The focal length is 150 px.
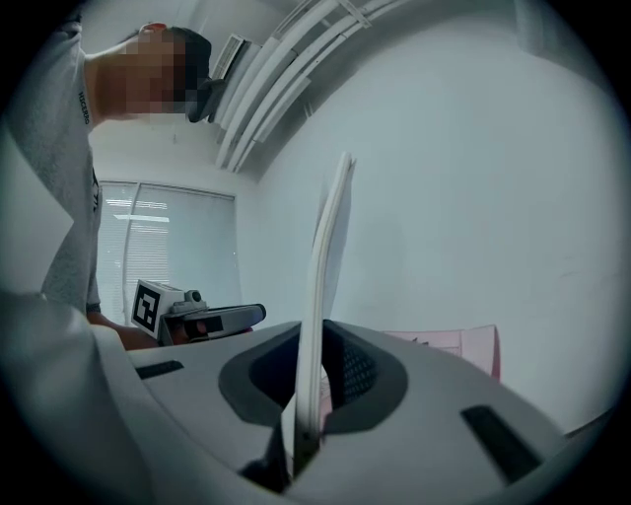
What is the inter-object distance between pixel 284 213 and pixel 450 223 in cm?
109.1

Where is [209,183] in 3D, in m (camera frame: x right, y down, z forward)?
(-1.126, -0.682, 1.327)

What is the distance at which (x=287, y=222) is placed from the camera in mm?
1168

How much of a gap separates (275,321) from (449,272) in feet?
4.199

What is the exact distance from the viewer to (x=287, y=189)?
119.0cm

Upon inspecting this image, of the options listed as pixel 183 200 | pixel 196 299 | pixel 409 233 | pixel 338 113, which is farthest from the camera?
pixel 183 200

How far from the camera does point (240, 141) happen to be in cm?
121.8

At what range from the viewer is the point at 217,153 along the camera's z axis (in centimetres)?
141.5

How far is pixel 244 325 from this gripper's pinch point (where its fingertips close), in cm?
10.5

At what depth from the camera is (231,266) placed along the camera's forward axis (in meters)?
1.360

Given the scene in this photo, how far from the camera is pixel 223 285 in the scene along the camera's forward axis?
126.9 centimetres

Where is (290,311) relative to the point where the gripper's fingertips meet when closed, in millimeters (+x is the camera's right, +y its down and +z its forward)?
(-184, 432, 980)

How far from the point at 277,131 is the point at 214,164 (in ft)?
2.651

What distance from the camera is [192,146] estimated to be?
47.75 inches

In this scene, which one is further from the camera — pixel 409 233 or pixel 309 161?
pixel 309 161

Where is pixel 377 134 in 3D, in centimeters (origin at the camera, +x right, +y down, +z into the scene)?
(32.5, -59.7, 64.3)

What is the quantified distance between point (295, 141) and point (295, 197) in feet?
1.837

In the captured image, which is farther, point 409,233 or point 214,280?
point 214,280

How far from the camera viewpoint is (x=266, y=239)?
139.6 centimetres

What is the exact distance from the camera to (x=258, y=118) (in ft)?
3.398

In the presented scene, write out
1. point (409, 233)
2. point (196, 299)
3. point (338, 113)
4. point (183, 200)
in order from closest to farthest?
1. point (196, 299)
2. point (409, 233)
3. point (338, 113)
4. point (183, 200)

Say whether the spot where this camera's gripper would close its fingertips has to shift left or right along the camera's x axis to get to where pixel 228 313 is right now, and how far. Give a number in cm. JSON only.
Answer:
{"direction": "left", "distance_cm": 9.6}

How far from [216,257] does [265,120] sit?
1362 mm

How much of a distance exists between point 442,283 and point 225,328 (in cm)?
68.1

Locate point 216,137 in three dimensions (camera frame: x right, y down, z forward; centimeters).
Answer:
(-123.4, -137.9, 140.9)

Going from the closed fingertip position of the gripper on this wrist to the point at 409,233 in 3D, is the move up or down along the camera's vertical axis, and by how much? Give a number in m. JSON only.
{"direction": "up", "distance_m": 0.114}
